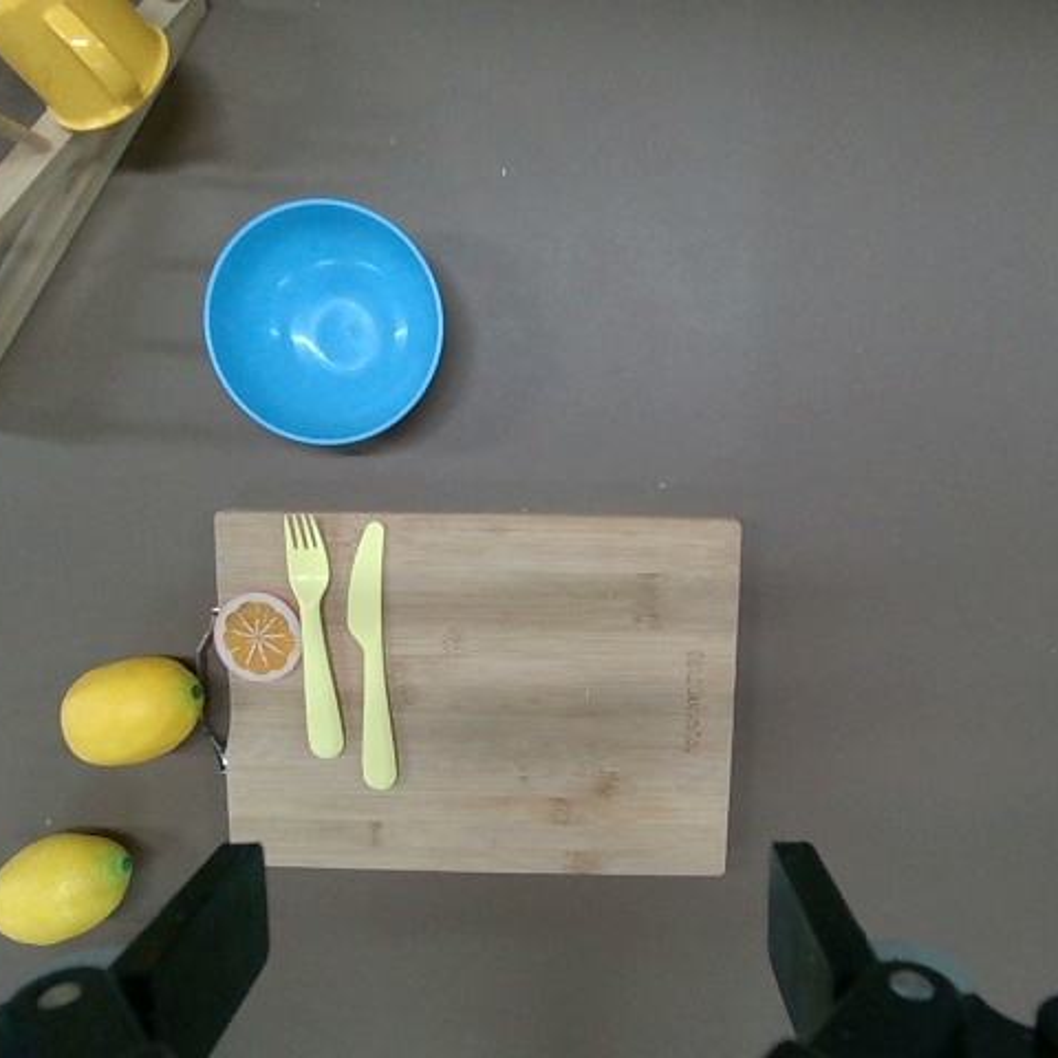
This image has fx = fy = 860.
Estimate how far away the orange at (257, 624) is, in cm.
55.7
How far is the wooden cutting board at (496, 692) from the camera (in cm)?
55.2
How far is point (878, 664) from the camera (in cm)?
55.8
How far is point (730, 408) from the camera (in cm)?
53.6
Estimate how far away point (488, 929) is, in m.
0.585
